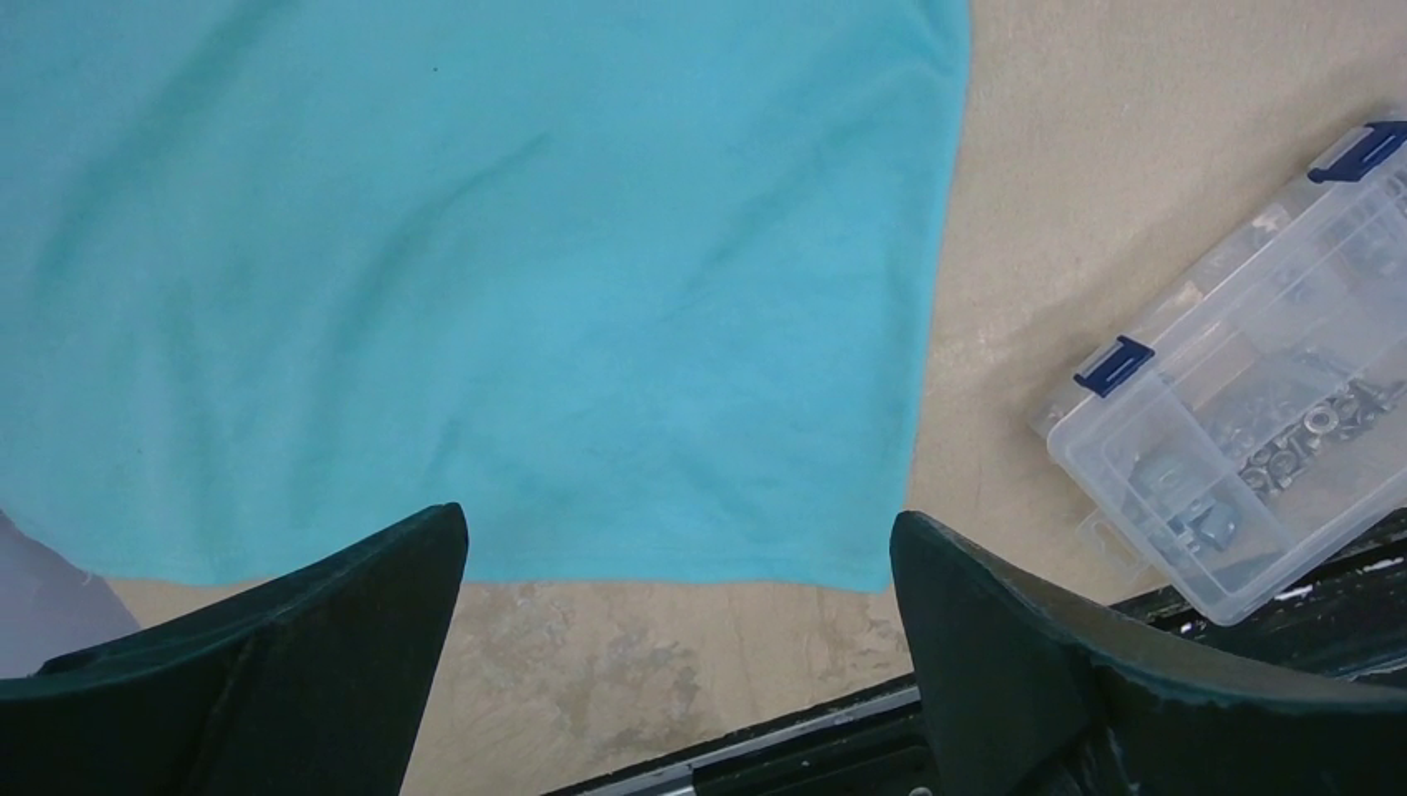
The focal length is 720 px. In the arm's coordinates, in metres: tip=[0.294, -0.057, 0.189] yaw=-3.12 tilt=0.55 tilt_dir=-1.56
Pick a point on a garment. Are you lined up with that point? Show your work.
Garment: at (490, 256)
Spot straight below the gripper: (690, 341)
Gap right in the picture ≈ -0.085 m
Gap up in the picture ≈ 0.037 m
Picture right, in the arm's axes = (cos(yaw), sin(yaw)) = (cos(-3.12), sin(-3.12)) = (-1.000, -0.022)
Picture up, in the arm's axes = (-sin(yaw), cos(yaw)) = (0.022, -1.000)
Move = gap right * picture right + gap up * picture up = -0.085 * (-1.000, -0.022) + 0.037 * (0.022, -1.000) = (0.086, -0.035) m
Goal = tip + move = (0.294, -0.057) + (0.086, -0.035) = (0.380, -0.092) m
Distance to move = sqrt(0.086^2 + (-0.035)^2) = 0.093 m
Lined up (within 0.02 m)? 0.093 >= 0.02, so no
